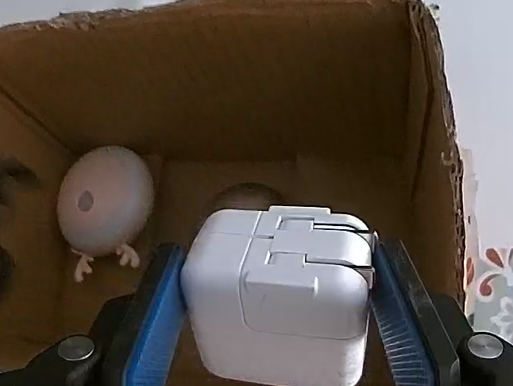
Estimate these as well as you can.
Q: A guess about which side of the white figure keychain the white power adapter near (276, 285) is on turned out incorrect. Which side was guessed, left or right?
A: left
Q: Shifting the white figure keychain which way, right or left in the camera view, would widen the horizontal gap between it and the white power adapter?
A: left
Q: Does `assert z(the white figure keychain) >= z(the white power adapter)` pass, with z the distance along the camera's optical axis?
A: yes
